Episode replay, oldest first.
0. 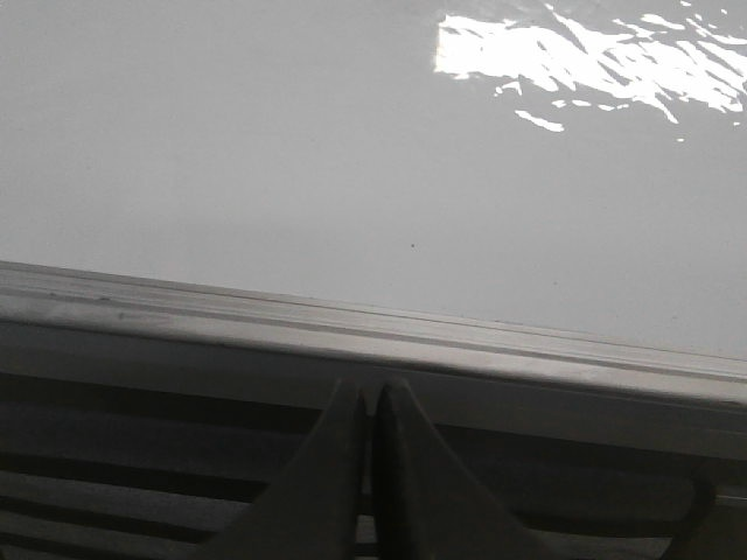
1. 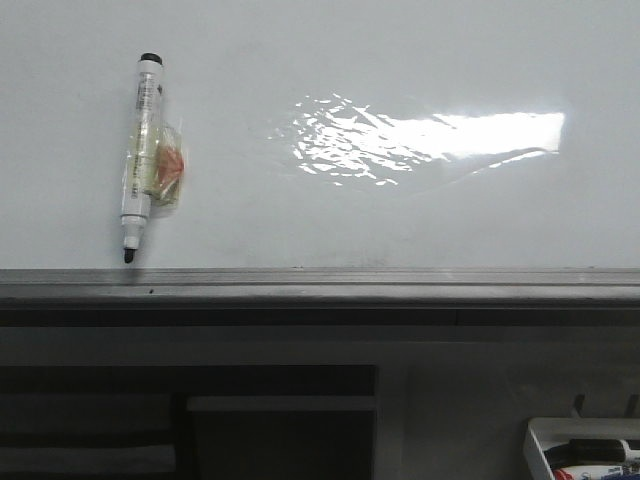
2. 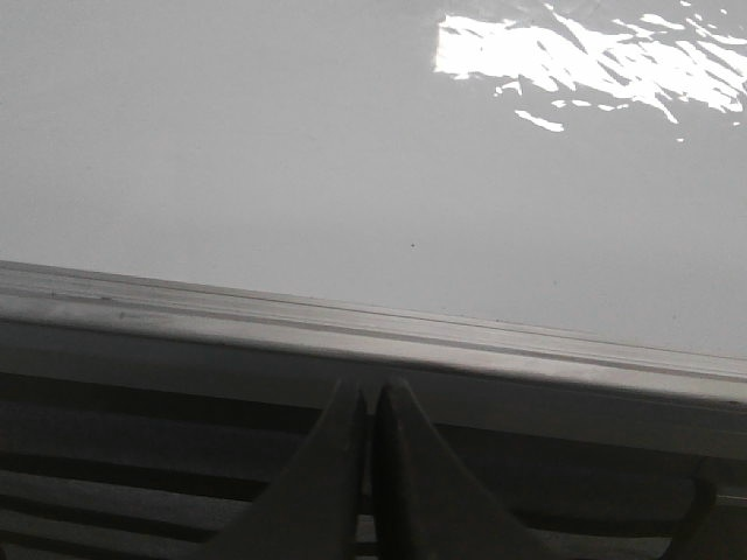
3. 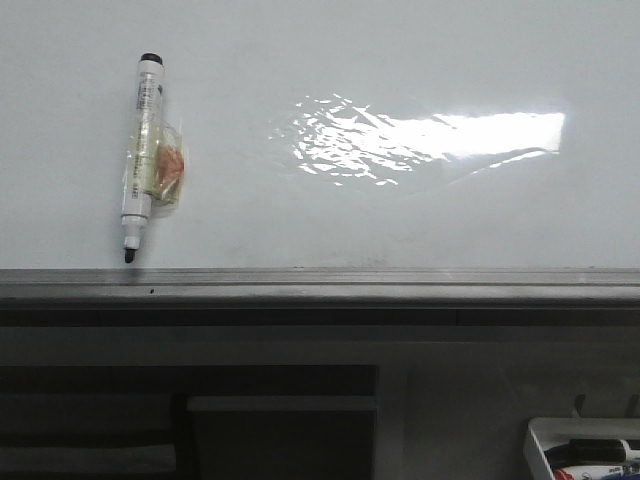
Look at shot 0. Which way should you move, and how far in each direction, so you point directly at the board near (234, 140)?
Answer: Jog 48 mm left and 38 mm up.
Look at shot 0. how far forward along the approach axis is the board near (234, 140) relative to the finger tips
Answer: 114 mm more.
